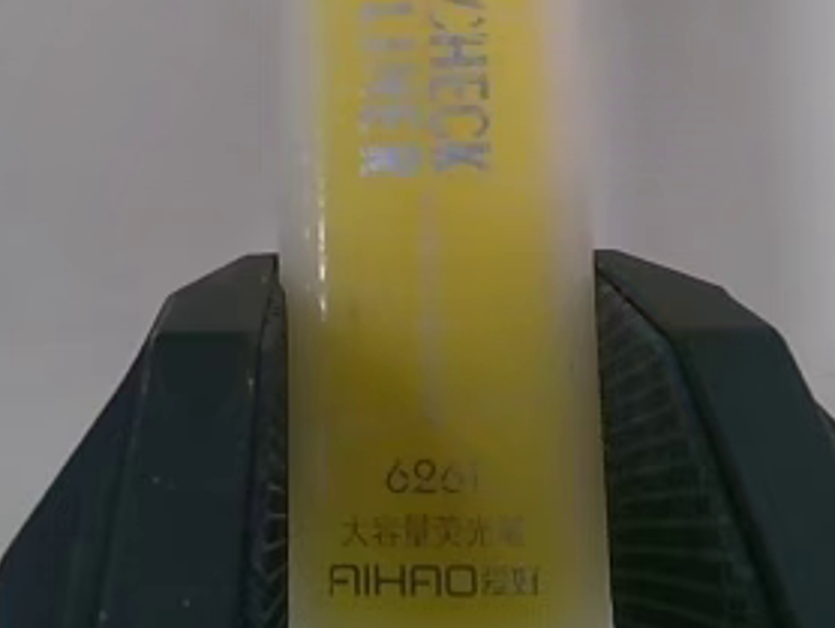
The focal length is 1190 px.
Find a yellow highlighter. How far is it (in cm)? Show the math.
Location: (422, 58)
Endpoints: (294, 101), (570, 93)
Size in the image = sqrt((570 - 294)^2 + (101 - 93)^2) = 276 px
Real size ≈ 2.1 cm
Depth = focal length * real size / size in the image = 1190 * 2.1 / 276 = 9.1 cm
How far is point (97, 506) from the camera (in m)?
0.067
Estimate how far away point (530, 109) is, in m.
0.088
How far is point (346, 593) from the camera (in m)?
0.086
